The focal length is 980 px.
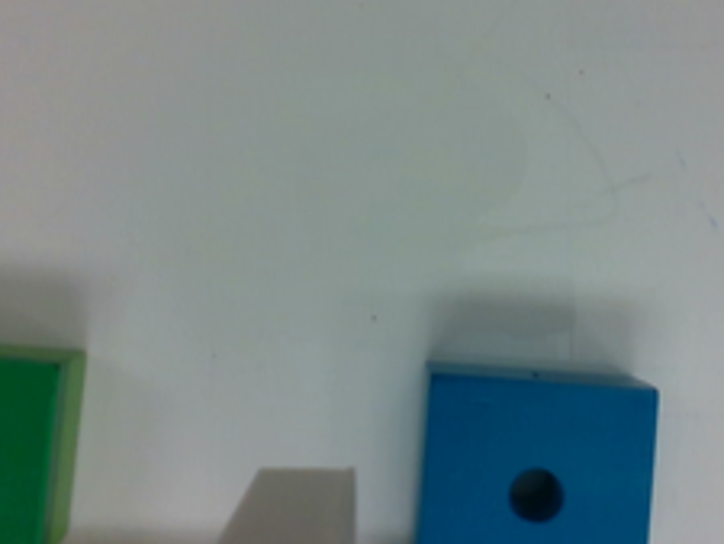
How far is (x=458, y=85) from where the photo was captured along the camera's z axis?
31.4 centimetres

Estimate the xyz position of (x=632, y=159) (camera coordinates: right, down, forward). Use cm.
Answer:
(8.7, -3.6, 31.4)

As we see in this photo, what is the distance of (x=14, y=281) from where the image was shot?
31.7cm

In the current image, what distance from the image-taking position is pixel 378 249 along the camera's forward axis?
1.037ft

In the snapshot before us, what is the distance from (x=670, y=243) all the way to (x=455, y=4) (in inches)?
4.07

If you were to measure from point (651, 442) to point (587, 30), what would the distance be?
130 millimetres

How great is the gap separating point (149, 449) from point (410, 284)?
0.320 ft

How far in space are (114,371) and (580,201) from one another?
0.158m

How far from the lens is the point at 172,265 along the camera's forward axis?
316mm

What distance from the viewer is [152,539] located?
32.0 cm

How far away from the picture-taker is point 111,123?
0.315 metres

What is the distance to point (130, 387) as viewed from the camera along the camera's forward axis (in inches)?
12.52

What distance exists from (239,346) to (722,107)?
17.3cm

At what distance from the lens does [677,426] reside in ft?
1.043

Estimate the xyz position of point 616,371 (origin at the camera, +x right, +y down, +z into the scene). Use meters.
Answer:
(0.082, 0.032, 0.317)

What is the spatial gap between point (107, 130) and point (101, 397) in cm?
8.4

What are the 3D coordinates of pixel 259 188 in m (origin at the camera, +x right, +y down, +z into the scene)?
(-0.033, -0.027, 0.315)

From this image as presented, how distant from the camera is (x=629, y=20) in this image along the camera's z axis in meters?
0.312
